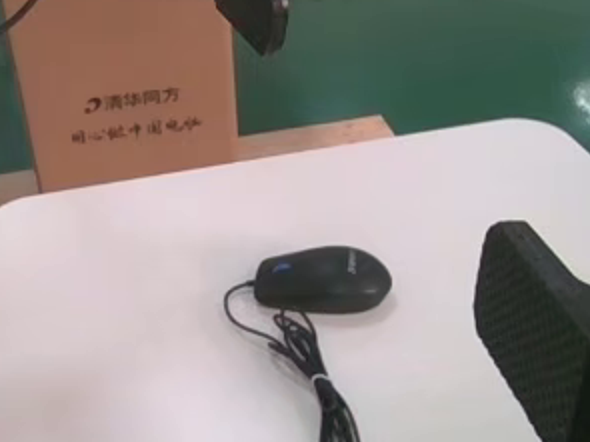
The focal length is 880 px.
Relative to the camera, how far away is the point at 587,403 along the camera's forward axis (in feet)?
0.413

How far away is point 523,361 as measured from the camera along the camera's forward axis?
5.66 inches

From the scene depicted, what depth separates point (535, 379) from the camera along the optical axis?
14.0 centimetres

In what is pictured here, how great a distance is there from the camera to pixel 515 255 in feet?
0.476

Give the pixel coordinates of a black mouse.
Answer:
[323,281]
